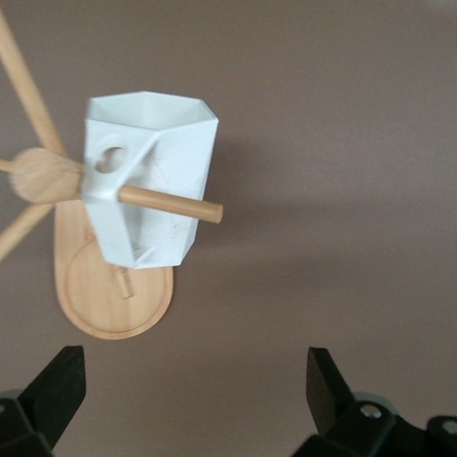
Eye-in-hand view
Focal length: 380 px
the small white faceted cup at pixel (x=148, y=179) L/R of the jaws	left
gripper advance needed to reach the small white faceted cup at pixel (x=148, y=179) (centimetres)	5.7
